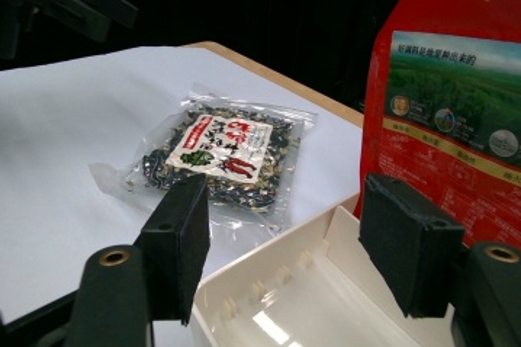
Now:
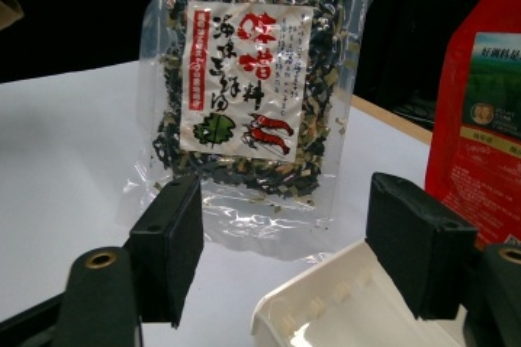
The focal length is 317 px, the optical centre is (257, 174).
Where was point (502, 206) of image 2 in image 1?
[420, 189]
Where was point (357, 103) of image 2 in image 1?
[310, 96]
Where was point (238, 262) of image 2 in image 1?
hidden
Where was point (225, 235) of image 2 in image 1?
hidden
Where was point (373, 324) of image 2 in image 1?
[311, 302]
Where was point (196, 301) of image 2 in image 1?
hidden
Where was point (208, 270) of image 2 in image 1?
hidden
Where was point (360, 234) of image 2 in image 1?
[305, 220]
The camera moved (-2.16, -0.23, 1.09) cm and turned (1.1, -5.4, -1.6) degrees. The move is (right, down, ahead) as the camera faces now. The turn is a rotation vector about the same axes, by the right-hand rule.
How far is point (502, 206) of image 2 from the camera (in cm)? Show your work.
Match in image 1: (420, 189)
Lens distortion: small
Without the rotation = (420, 189) rotated by (-1.1, 5.4, 1.6) degrees = (459, 201)
Disparity in x = 459 - 502 = -43 px
Pixels from centre = 459 - 257 = 202 px
Depth = (focal length · move right - pixels from centre · move ahead) / disparity = (317 · (-2.16) - 202 · 1.09) / (-43) = (-684.72 - 220.18) / (-43) = -904.9 / (-43) = 21.0 cm
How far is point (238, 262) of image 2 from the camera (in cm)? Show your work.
Match in image 1: hidden, so can't triangulate
Depth by eye ≈ 26.4 cm
